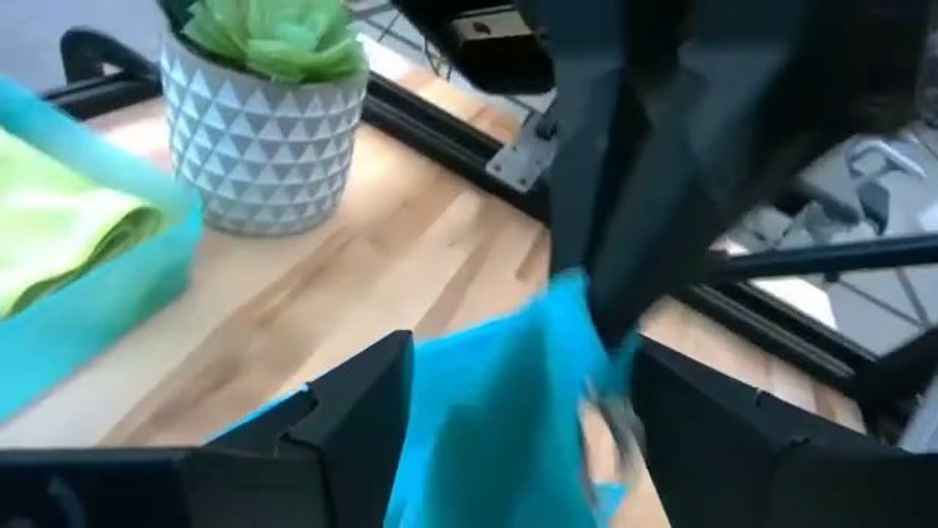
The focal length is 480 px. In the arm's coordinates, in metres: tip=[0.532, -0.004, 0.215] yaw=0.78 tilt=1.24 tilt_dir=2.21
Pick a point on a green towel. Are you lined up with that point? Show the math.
Green towel: pixel (74, 222)
Spot straight below the gripper: (516, 351)
Gap right in the picture ~ -0.199 m
Gap up in the picture ~ 0.154 m
Picture right, in the arm's axes = (cos(yaw), sin(yaw)) = (cos(0.78), sin(0.78)) = (0.711, 0.703)
Picture up, in the arm's axes = (-sin(yaw), cos(yaw)) = (-0.703, 0.711)
Move = gap right * picture right + gap up * picture up = -0.199 * (0.711, 0.703) + 0.154 * (-0.703, 0.711) = (-0.250, -0.030) m
Goal = tip + move = (0.532, -0.004) + (-0.250, -0.030) = (0.282, -0.034) m
Length of the move = sqrt((-0.250)**2 + (-0.030)**2) = 0.252 m
Lined up (within 0.02 m)? 0.252 >= 0.02, so no
